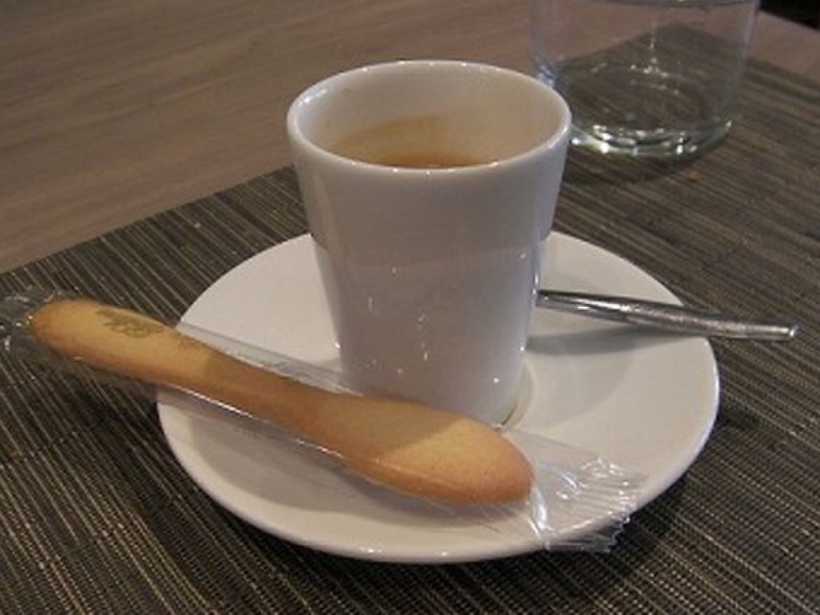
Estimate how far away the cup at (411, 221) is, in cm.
23.4
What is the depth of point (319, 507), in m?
0.244
